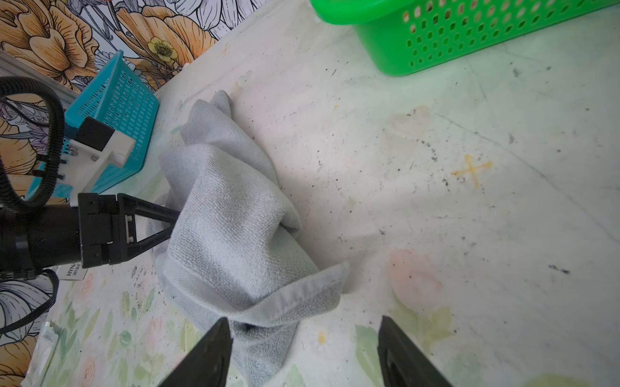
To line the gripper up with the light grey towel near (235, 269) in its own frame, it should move 4.8 centimetres to the left and 2.4 centimetres down.
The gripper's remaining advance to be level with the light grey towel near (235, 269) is 6.2 centimetres.
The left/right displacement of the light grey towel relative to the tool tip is 4.8 centimetres to the left.
